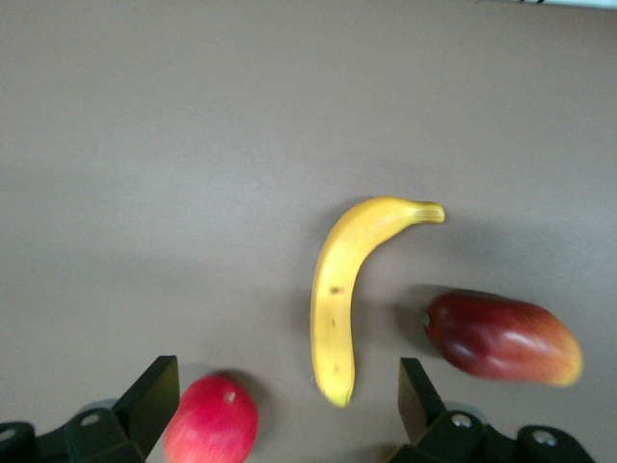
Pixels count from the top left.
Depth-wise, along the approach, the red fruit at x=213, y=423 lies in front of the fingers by 0.12m.
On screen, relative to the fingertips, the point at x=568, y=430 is lower.
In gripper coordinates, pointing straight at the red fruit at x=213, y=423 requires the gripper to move down.
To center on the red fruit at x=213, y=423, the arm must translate left.
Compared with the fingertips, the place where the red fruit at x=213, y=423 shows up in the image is lower.
